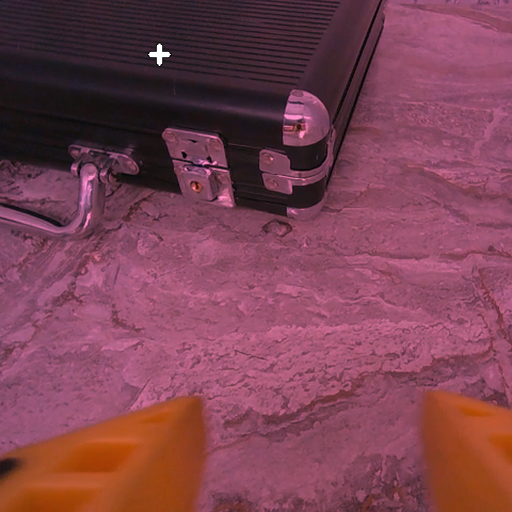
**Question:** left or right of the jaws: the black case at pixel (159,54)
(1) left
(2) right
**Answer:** 1

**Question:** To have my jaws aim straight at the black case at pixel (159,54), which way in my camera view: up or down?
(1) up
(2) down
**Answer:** 1

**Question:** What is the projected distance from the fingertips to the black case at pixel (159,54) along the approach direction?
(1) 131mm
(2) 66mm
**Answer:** 1

